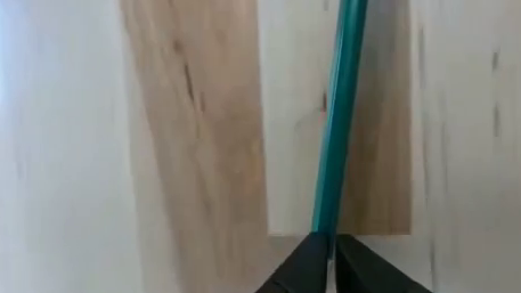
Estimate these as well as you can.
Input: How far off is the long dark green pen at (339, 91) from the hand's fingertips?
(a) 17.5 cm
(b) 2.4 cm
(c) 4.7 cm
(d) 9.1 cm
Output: (c)
